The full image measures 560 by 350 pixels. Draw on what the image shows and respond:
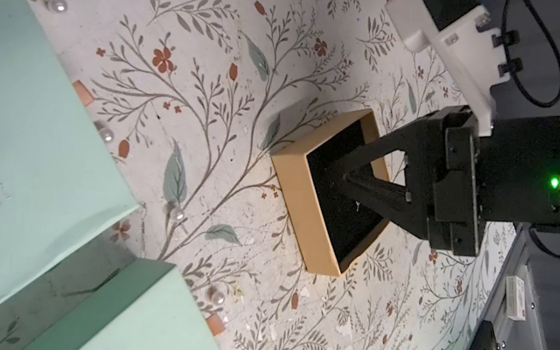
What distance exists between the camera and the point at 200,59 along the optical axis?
260mm

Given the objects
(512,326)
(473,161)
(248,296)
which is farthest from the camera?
(512,326)

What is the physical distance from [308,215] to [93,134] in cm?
15.4

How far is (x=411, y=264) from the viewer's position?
424mm

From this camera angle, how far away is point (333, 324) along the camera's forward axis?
13.26 inches

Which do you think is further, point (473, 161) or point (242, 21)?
point (242, 21)

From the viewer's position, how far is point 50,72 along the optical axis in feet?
0.557

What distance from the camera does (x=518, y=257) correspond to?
66.6 centimetres

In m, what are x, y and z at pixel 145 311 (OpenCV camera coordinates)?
(-0.056, 0.054, 0.193)

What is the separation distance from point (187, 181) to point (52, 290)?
81mm

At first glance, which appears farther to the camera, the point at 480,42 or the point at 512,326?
the point at 512,326

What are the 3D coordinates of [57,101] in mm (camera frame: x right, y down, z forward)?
(-82, -26, 171)

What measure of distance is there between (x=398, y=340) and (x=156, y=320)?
27.8 cm

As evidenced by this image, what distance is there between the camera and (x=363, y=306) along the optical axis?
365 millimetres

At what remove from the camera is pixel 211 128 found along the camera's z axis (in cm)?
26.4

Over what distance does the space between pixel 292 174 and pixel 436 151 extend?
98 millimetres

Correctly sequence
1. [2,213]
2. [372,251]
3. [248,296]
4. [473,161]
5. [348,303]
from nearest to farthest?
[2,213], [473,161], [248,296], [348,303], [372,251]

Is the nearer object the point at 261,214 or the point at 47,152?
the point at 47,152

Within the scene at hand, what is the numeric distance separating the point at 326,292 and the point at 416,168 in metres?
0.136

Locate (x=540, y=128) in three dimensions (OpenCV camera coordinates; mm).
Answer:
(136, -23, 213)

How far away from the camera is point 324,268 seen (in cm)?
30.6

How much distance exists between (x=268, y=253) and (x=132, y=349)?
0.388ft

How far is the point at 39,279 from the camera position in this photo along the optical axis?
19.9 centimetres
